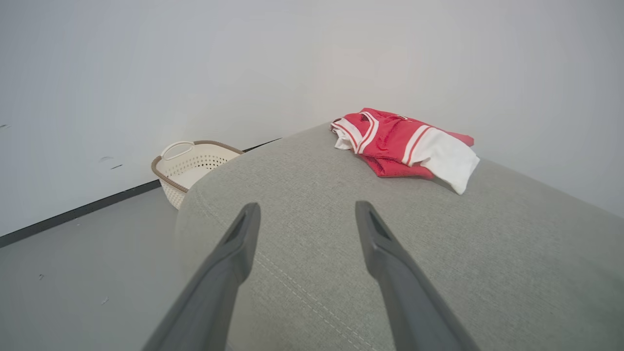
How much distance lies between the spot at (74, 108) and the spot at (501, 284), point to point?
1) 4313 mm
2) 1554 mm
3) 2588 mm
4) 933 mm
Answer: 4)
What's the z-distance of the spot at (74, 108) from the camera?
1) 1124 mm
2) 606 mm
Answer: 2)
How far away from the viewer does the spot at (205, 195) sit?
1) 346 mm
2) 514 mm
Answer: 1)
